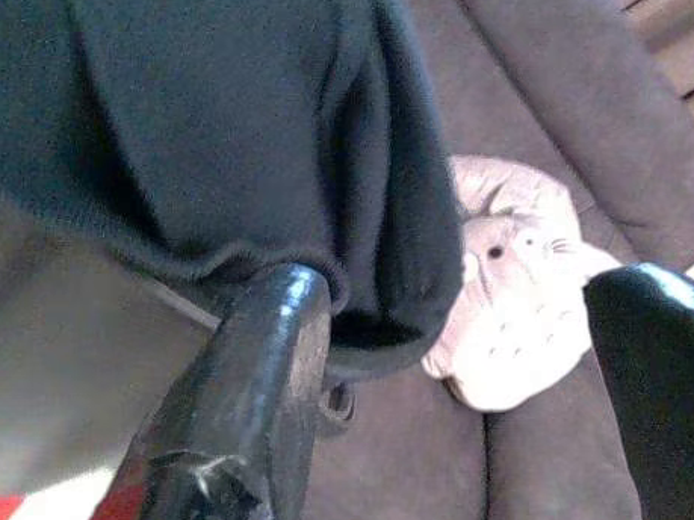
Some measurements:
For my depth test, please say which of the point at column 457, row 422 and the point at column 646, row 425 is the farther object.
Answer:
The point at column 457, row 422.
Hey, which is nearer the camera, the point at column 688, row 117 or the point at column 239, row 481?
Answer:
The point at column 239, row 481.
farther from camera: the point at column 363, row 475 or the point at column 542, row 29?
Answer:
The point at column 542, row 29.
If I'm looking through this camera, how far away is the point at column 542, row 201, in inches?
Answer:
35.9 in.
